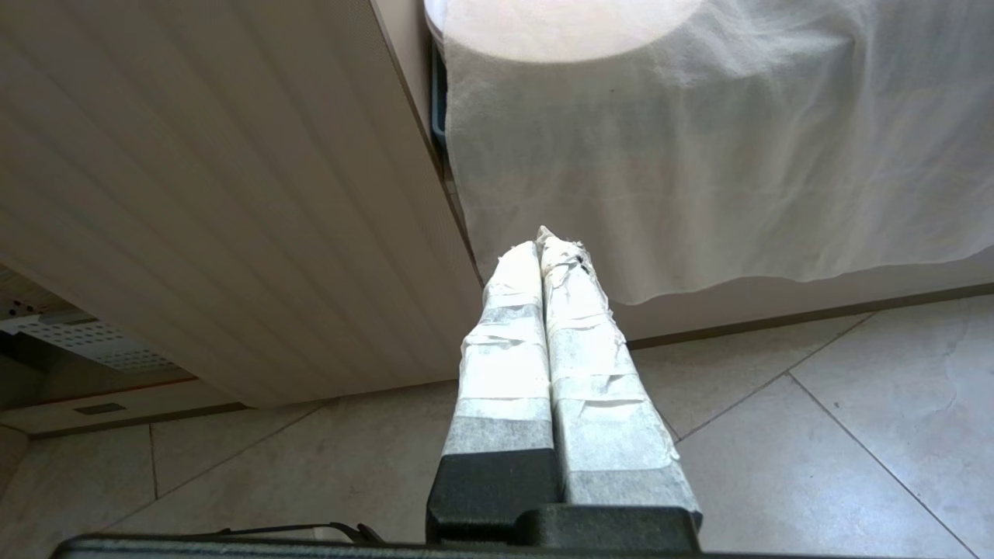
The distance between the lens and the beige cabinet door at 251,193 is 0.395 m.
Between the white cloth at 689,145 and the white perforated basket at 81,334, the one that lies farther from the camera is the white perforated basket.
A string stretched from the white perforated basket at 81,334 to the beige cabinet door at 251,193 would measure 0.486 m.
